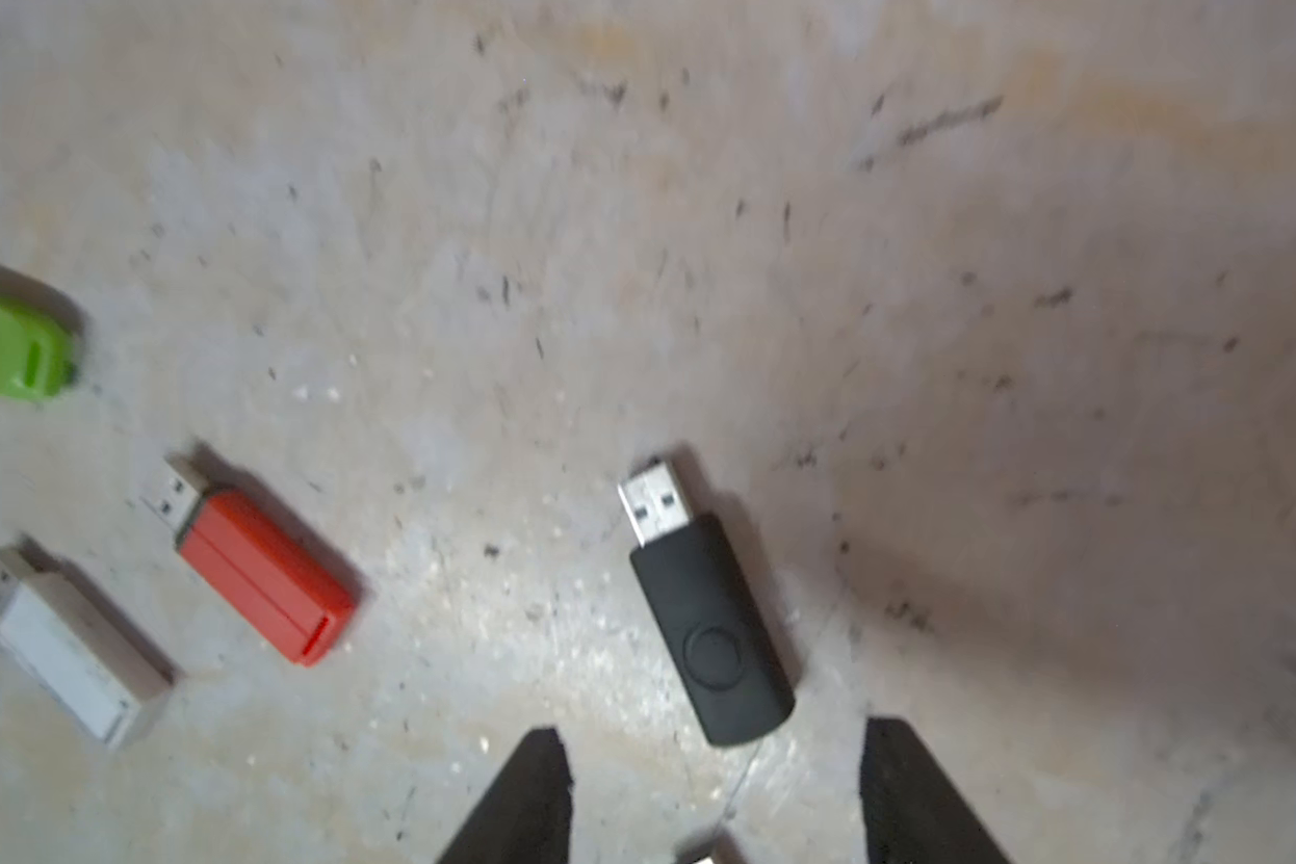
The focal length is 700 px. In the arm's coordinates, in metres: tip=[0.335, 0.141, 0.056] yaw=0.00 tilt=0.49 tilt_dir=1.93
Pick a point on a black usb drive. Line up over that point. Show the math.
Black usb drive: at (683, 558)
Spot straight below the gripper: (748, 673)
Error right in the picture ≈ -0.012 m
Error up in the picture ≈ 0.020 m
Picture right, in the arm's axes = (cos(yaw), sin(yaw)) = (cos(0.00), sin(0.00)) = (1.000, 0.000)
Picture up, in the arm's axes = (-sin(yaw), cos(yaw)) = (0.000, 1.000)
Move = error right * picture right + error up * picture up = -0.012 * (1.000, 0.000) + 0.020 * (0.000, 1.000) = (-0.012, 0.020) m
New position = tip + move = (0.335, 0.141) + (-0.012, 0.020) = (0.323, 0.161) m
Distance to move = sqrt((-0.012)^2 + 0.020^2) = 0.023 m
Already lined up (within 0.02 m)? 0.023 >= 0.02, so no
